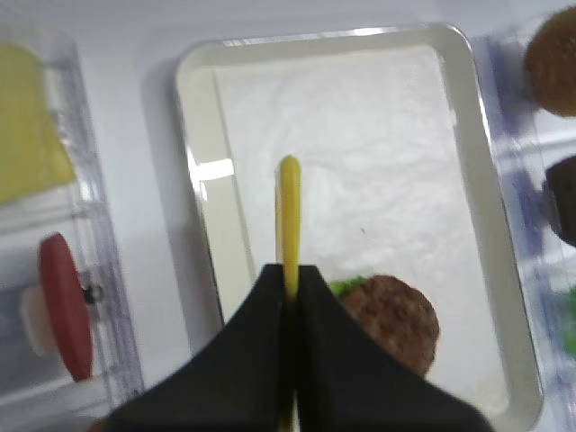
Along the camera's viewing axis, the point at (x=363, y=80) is 363 mm out.
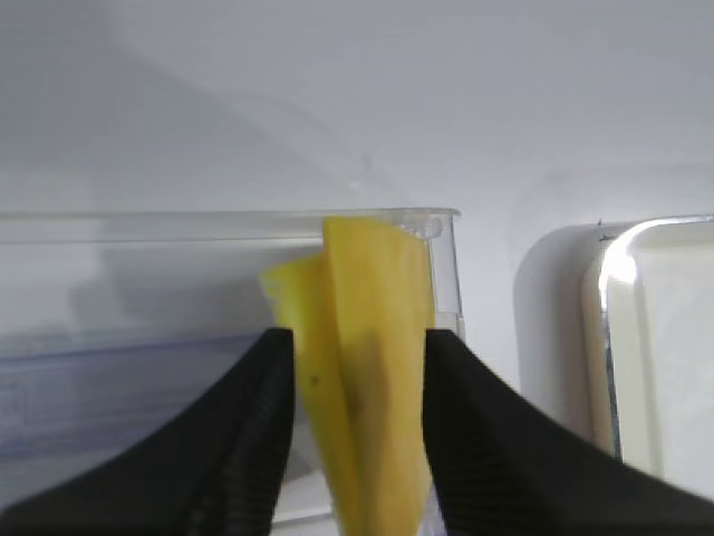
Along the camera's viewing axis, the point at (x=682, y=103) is 231 mm out.
